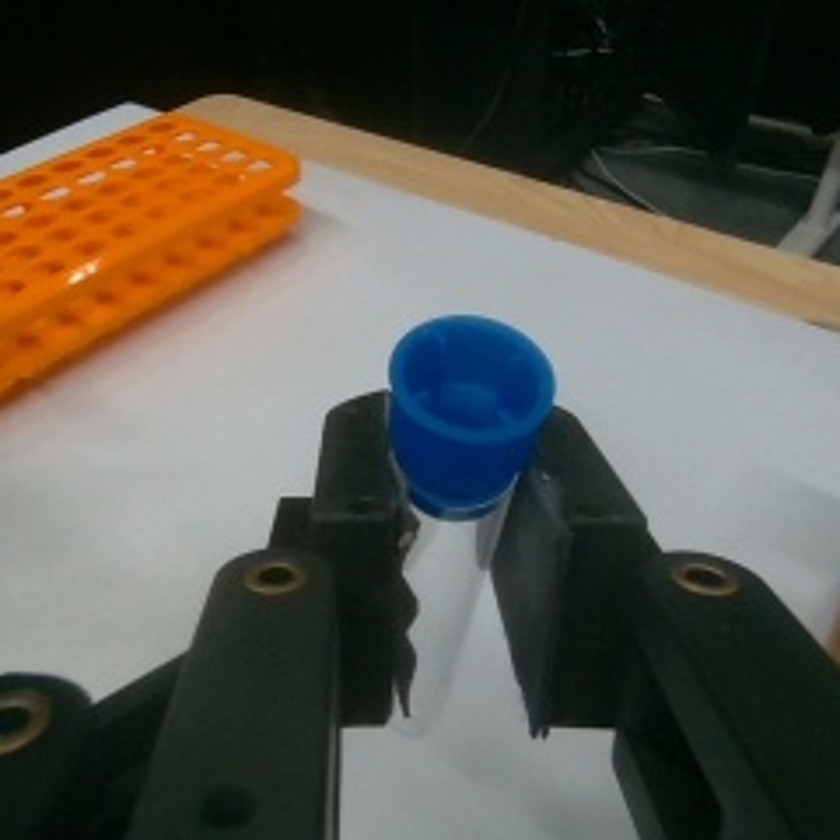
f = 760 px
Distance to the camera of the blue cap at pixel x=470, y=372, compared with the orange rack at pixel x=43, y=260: closer.
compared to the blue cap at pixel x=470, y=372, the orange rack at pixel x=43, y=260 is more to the left in this shot.
